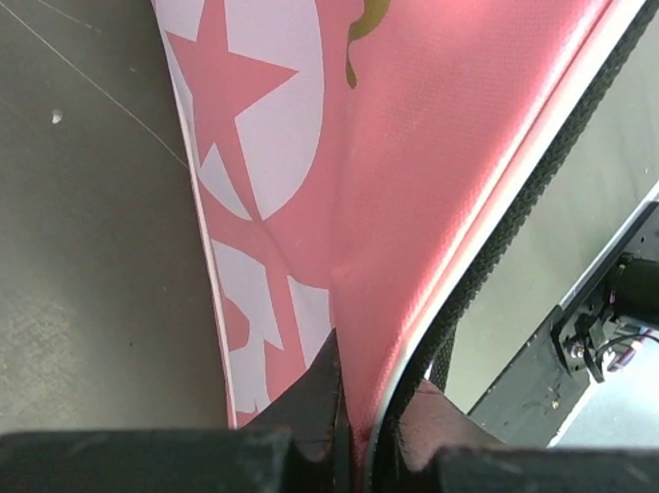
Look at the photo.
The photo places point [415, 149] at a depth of 9 centimeters.
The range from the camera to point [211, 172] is 21 centimeters.
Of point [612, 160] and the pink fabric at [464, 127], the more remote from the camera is point [612, 160].
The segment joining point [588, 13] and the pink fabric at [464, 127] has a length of 2 centimeters.
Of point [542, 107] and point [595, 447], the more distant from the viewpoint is point [542, 107].
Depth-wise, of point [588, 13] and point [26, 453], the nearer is point [26, 453].
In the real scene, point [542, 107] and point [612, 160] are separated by 45 centimeters, point to point.
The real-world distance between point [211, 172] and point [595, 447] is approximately 20 centimeters.
